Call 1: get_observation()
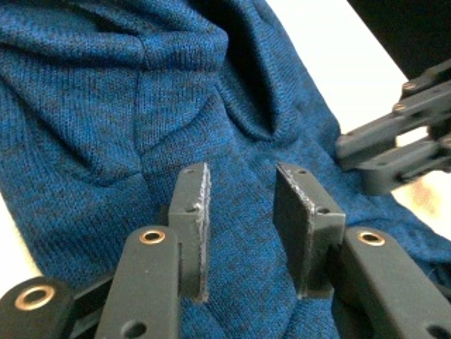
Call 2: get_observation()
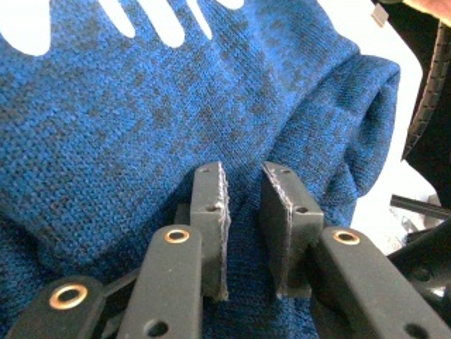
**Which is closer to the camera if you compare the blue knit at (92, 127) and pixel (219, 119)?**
The blue knit at (92, 127).

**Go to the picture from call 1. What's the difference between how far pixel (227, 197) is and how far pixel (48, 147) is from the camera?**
35 mm.

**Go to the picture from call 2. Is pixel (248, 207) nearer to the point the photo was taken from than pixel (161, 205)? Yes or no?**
No.

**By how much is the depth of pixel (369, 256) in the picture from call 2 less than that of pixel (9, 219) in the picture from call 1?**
35 mm.

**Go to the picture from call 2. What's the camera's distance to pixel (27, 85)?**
65 mm.

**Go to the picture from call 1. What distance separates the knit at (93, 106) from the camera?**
95 mm.

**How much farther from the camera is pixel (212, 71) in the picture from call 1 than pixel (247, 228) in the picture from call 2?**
24 mm.

